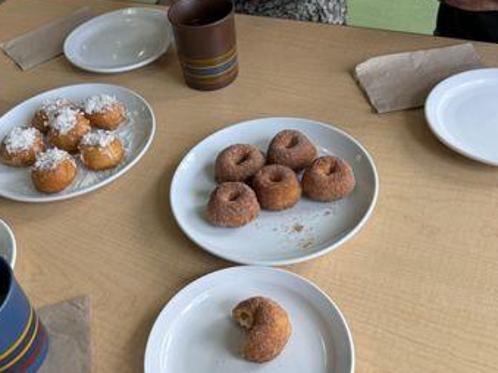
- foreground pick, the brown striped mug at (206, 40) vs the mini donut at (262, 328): the mini donut
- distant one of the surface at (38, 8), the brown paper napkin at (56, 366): the surface at (38, 8)
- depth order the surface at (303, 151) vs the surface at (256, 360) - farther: the surface at (303, 151)
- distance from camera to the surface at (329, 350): 60 centimeters
